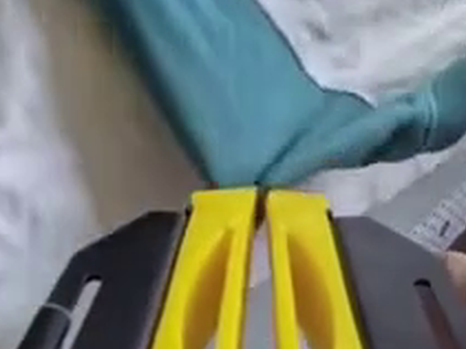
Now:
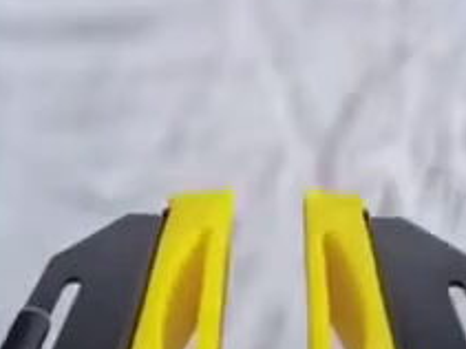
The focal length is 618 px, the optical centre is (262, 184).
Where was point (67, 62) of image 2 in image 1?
out of view
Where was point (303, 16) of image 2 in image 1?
out of view
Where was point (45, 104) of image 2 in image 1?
out of view
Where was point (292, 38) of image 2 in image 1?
out of view
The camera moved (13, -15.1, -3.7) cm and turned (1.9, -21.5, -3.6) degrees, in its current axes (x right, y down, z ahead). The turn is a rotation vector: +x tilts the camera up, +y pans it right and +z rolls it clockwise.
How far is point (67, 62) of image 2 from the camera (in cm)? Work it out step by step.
In image 1: out of view, so can't triangulate
Depth by eye ≈ 20.6 cm
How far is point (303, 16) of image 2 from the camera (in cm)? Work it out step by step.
In image 1: out of view, so can't triangulate
Depth by eye ≈ 23.5 cm
